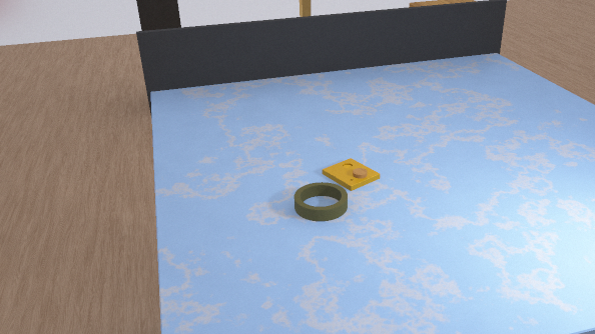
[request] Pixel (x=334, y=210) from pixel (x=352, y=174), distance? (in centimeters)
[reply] 14.7 centimeters.
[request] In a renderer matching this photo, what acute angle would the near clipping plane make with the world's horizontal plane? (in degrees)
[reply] 62 degrees.
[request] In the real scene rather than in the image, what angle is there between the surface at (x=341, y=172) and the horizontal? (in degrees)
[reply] 1 degree.
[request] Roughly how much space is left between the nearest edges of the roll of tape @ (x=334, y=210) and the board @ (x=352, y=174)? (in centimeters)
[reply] 3.0 centimeters.
